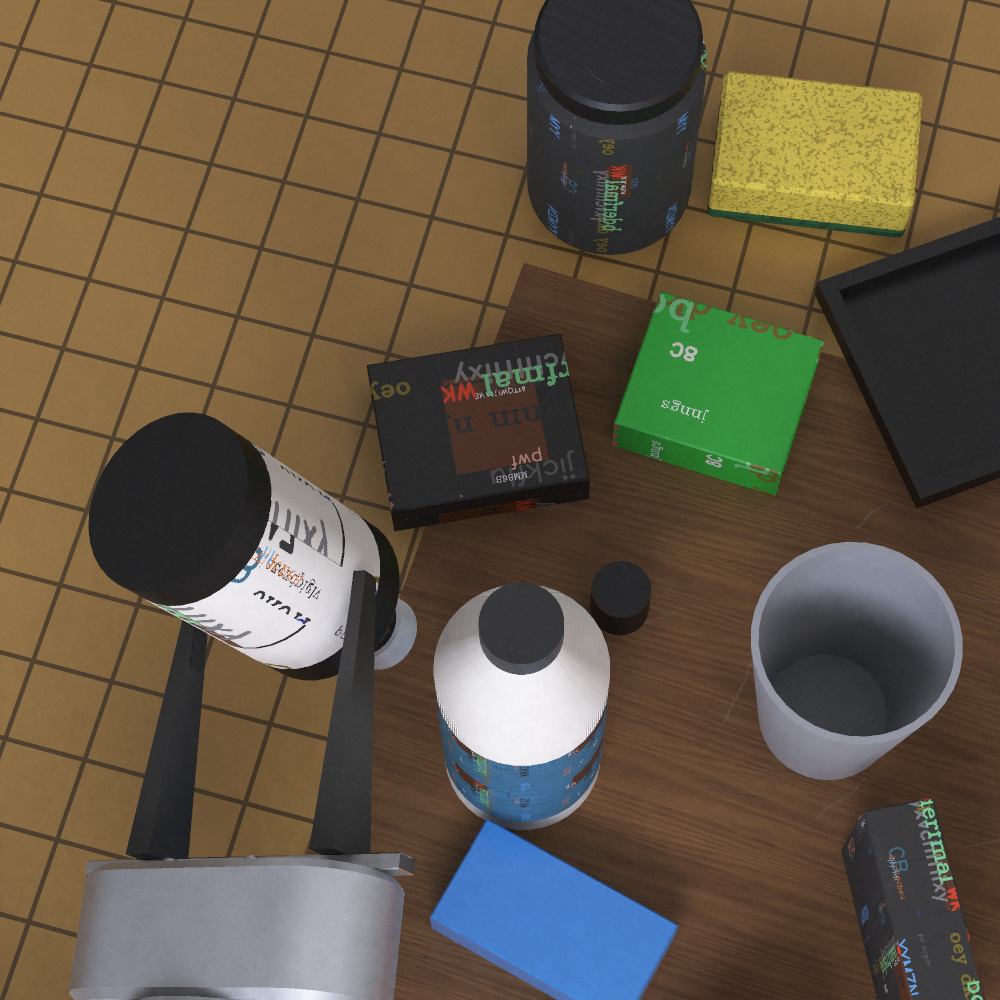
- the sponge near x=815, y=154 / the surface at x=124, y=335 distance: 318 mm.
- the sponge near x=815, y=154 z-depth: 1066 mm.
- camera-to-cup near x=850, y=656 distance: 1010 mm.
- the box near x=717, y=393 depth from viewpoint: 1032 mm.
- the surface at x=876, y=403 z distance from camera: 1046 mm.
